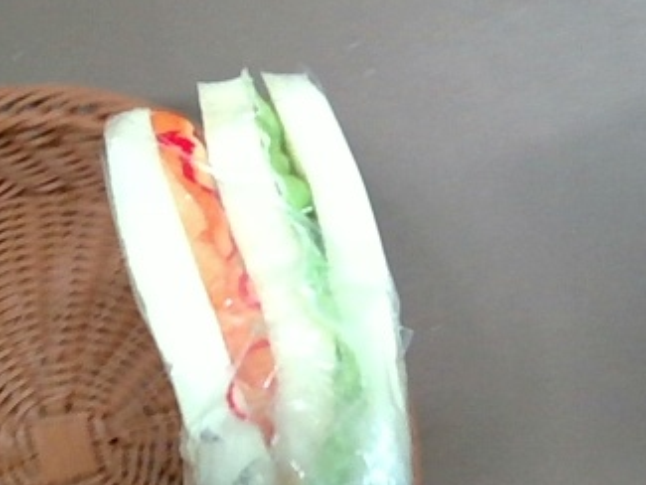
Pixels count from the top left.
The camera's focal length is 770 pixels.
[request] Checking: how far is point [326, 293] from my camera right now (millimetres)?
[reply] ~142 mm
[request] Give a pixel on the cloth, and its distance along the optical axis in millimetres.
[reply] I can't see the cloth here.
